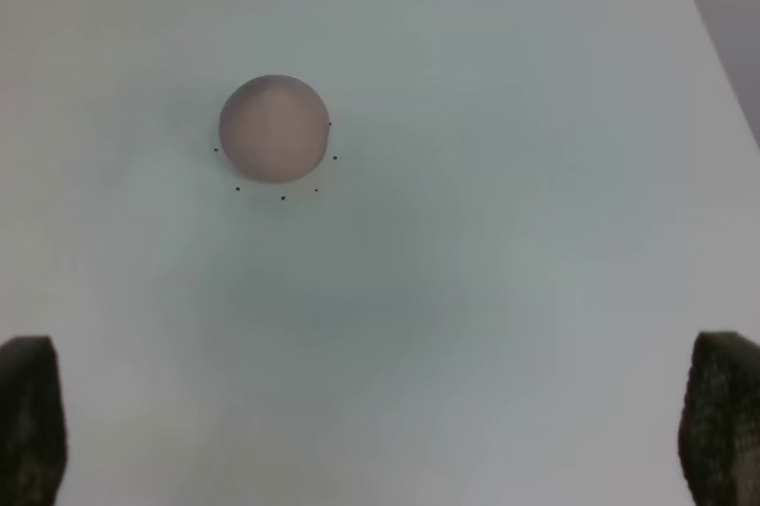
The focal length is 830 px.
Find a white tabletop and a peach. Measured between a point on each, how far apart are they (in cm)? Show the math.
White tabletop: pixel (482, 303), depth ≈ 46.6 cm
Peach: pixel (273, 128), depth ≈ 47.1 cm
Difference in the image plane ≈ 15.3 cm
Depth difference = 47.1 - 46.6 = 0.5 cm
Distance = √(difference in the image plane² + depth difference²) = √(15.3² + 0.5²) = 15.3 cm
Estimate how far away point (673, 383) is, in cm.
43.5
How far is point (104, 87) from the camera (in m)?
0.584
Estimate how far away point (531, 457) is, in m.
0.406
